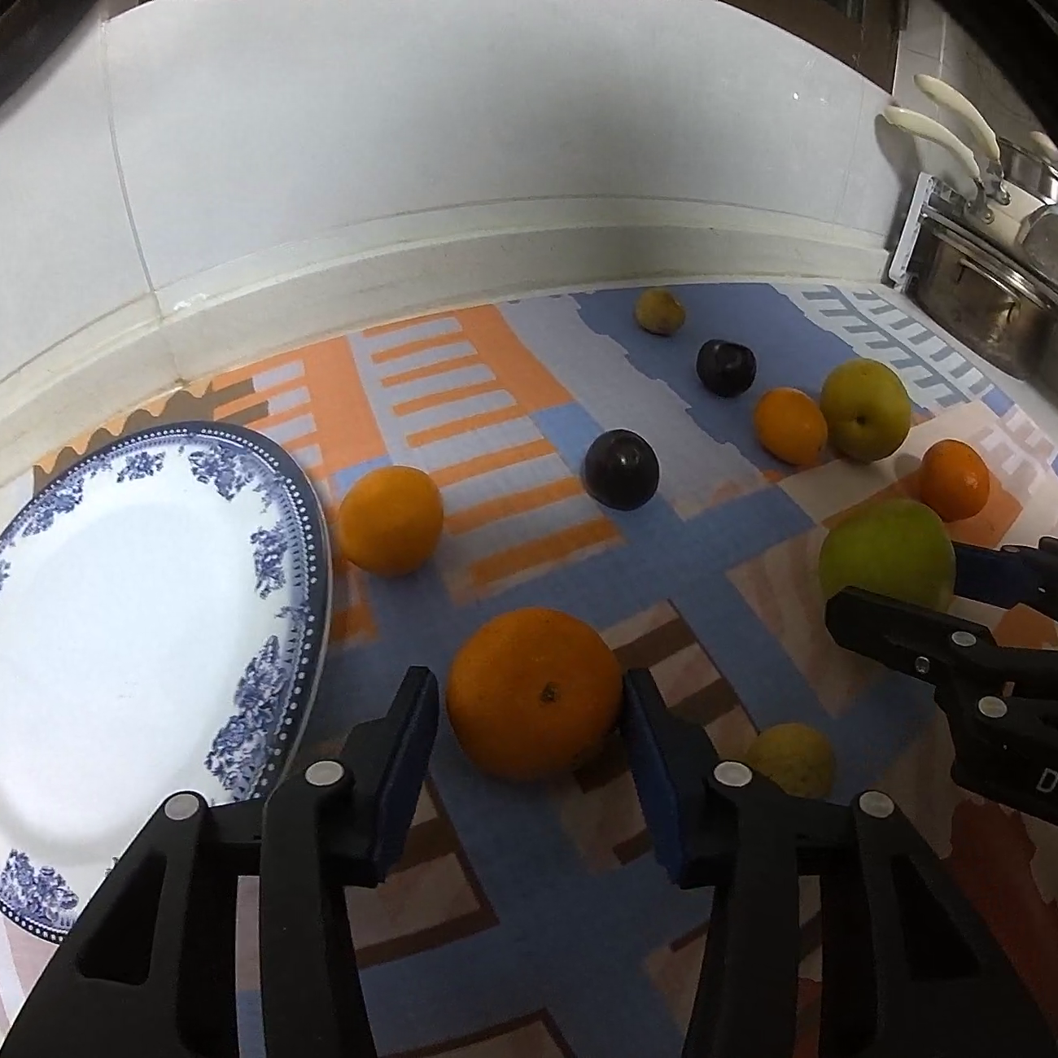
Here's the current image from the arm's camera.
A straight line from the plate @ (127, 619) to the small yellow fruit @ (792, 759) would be 8 inches long.
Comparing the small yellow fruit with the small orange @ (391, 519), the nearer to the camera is the small yellow fruit.
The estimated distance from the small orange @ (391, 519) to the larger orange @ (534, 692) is 3 inches.
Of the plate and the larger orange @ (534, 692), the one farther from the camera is the plate.
